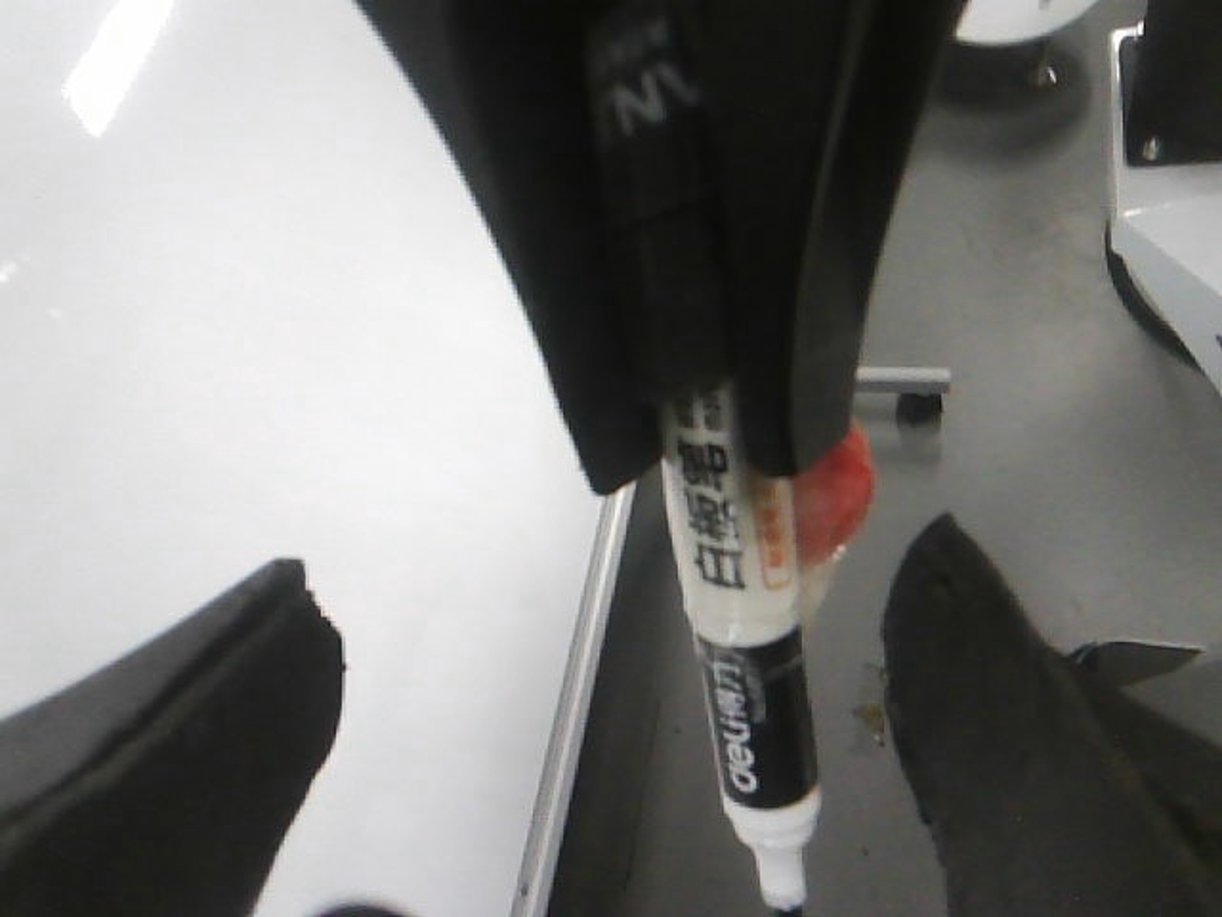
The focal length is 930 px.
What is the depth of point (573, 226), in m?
0.093
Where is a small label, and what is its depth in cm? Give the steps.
Position in the image: (753, 682)
Edges: (711, 727), (810, 715)
Size in pixels = √((810 − 711)² + (727 − 715)²) = 100 px
Real size ≈ 1.3 cm
Distance = focal length × real size ÷ size in pixels = 930 × 1.3 ÷ 100 = 12.1 cm
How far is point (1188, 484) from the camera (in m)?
1.067
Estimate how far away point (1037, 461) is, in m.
1.132
